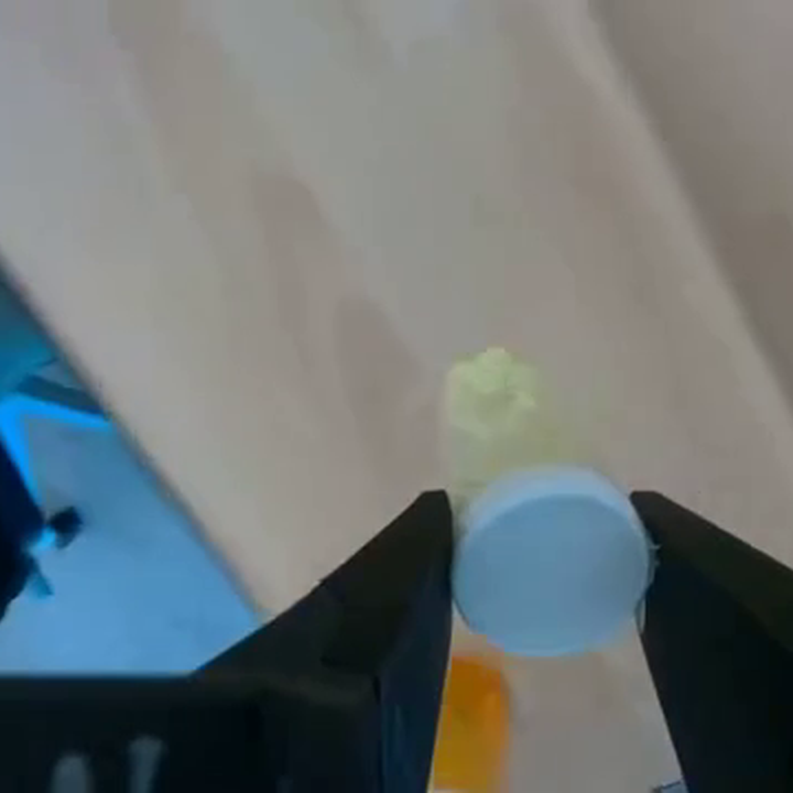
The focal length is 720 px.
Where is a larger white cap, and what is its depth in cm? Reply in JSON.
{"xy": [553, 565], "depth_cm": 8.7}
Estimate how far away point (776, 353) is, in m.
0.251
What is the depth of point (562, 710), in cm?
26.3
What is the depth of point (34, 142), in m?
0.218
